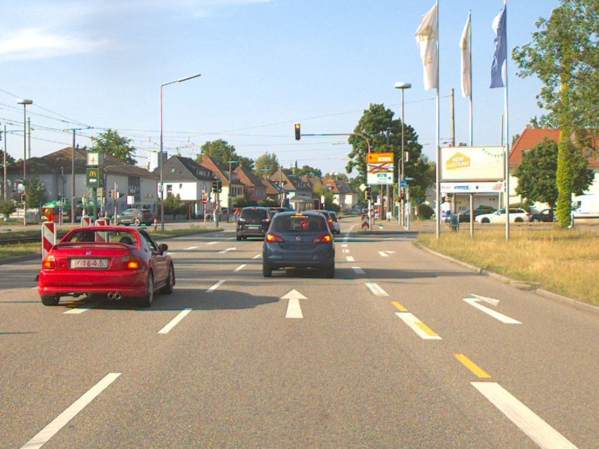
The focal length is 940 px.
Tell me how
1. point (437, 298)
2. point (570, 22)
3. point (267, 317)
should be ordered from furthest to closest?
point (570, 22) > point (437, 298) > point (267, 317)

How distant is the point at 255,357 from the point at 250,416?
2898 mm

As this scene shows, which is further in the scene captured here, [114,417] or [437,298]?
[437,298]

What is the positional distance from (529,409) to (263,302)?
8.61 meters

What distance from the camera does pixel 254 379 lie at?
8595mm

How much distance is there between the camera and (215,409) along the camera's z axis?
7240mm

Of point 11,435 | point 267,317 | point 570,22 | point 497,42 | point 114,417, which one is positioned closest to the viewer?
point 11,435

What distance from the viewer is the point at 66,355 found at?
9.74 meters

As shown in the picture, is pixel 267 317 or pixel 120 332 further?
pixel 267 317

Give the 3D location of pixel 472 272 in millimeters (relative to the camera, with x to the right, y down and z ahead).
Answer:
(4447, 1176, 24374)

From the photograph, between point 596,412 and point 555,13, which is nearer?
point 596,412

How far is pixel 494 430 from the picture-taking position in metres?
6.63

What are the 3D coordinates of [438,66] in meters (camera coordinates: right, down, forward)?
(6.69, -7.24, 45.44)

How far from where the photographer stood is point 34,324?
1210cm

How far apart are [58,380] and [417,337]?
16.1 feet

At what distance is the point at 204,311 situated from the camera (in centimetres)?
1413

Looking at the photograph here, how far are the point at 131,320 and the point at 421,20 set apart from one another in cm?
3448

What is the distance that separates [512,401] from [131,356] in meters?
4.01

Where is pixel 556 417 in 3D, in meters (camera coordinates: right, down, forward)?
(1.94, 1.39, 7.17)

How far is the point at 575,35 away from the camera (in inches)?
1160

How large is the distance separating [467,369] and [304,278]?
12.0 meters

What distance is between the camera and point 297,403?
750cm

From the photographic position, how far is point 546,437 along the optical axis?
6566 millimetres
